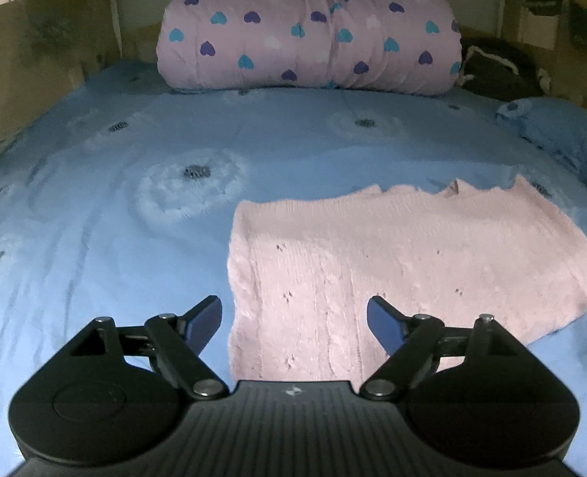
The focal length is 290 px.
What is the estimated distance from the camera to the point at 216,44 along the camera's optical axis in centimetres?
60.4

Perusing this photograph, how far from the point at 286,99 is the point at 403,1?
442 mm

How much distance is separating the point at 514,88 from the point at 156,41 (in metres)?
1.572

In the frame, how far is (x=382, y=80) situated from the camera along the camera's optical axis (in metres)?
0.675

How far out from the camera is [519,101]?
59.9 cm

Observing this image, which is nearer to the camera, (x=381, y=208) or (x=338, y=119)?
(x=381, y=208)

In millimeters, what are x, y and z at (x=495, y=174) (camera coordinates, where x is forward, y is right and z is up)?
(409, 352, 111)

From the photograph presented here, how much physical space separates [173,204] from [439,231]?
331 mm

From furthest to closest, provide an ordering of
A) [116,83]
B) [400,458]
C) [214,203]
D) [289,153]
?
[116,83]
[289,153]
[214,203]
[400,458]

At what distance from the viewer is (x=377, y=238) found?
283mm

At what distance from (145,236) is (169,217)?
40 millimetres

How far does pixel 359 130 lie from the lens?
1.764ft

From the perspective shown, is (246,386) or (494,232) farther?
(494,232)

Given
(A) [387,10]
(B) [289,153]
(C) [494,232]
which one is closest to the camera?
(C) [494,232]

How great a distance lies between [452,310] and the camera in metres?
0.216

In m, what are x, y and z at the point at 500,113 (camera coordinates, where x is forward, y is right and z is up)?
(0.639, 0.611, 0.369)

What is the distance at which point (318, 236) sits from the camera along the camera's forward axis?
0.275 meters

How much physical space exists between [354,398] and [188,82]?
33.62 inches

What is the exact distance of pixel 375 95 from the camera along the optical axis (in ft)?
2.299

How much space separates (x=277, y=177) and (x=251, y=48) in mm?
454

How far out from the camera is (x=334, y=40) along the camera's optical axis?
597 mm

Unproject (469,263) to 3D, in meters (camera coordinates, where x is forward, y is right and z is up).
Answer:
(0.254, 0.177, -0.026)

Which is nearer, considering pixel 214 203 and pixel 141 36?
pixel 214 203
